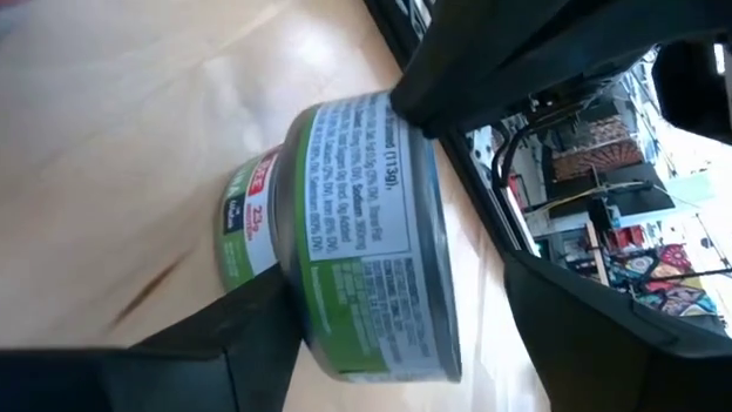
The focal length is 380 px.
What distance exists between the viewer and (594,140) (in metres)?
3.611

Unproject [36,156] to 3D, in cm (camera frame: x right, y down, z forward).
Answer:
(-8.7, -1.3, 10.1)

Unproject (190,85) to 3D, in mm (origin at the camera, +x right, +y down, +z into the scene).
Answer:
(-69, -47, 150)

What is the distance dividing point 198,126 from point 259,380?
109 millimetres

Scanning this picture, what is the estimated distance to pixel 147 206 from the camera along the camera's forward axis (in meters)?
0.123

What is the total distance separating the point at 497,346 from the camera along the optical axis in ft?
1.222

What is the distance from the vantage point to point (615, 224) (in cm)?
322.7

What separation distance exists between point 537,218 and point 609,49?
3.901m

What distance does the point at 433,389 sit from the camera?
0.253 metres

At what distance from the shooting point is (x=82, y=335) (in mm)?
100

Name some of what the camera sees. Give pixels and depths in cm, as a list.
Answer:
- silver tin (357, 248): 8.1 cm

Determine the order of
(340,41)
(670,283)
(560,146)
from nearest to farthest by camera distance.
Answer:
(340,41) < (670,283) < (560,146)

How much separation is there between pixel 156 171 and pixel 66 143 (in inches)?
1.03

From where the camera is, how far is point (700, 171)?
10.629 feet

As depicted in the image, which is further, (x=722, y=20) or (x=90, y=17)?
(x=90, y=17)

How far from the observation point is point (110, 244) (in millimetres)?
111

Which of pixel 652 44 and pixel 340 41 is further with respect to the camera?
pixel 340 41

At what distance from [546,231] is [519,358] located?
3.469m
